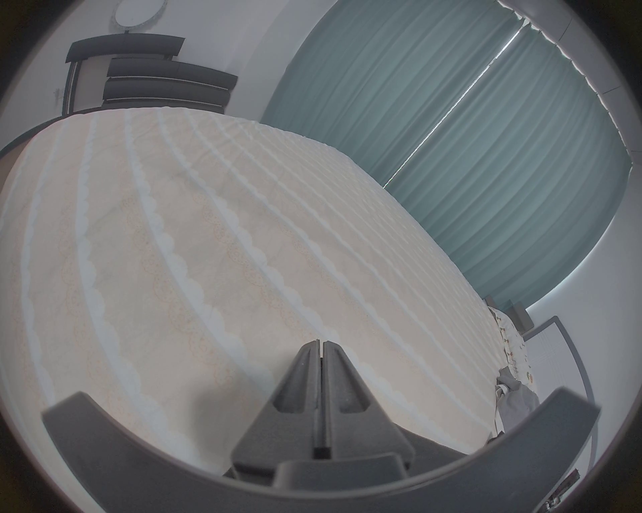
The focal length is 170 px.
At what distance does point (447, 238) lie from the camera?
3.954ft

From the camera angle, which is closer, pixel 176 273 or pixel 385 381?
pixel 176 273

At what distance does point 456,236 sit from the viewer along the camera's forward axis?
115.6 cm

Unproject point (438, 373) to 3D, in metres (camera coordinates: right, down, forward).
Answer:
(0.195, 0.193, 0.218)

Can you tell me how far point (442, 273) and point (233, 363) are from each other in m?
0.70

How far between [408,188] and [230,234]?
1.43 metres

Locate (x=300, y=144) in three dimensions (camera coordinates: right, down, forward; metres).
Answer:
(-0.079, -0.439, 0.605)

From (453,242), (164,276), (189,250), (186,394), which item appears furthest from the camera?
(453,242)

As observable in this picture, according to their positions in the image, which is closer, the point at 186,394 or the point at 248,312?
the point at 186,394

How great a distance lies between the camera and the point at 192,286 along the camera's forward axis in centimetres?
12.4

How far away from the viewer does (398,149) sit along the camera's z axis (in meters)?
1.16

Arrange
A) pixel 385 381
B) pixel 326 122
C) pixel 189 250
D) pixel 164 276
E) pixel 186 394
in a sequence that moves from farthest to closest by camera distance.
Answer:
pixel 326 122 → pixel 385 381 → pixel 189 250 → pixel 164 276 → pixel 186 394

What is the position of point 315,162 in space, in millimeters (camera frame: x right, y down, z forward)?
(-19, -316, 537)

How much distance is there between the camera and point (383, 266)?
1.065ft

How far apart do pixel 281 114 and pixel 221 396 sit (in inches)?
91.17

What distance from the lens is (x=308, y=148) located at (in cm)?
63.1

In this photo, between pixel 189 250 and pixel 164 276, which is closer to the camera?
pixel 164 276

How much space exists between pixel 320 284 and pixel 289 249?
0.187 ft

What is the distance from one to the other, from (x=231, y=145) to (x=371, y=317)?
431 mm

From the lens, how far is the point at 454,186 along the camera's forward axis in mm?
1037

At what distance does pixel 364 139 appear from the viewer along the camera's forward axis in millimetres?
1273

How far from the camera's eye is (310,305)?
17.9 centimetres

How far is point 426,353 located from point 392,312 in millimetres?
97
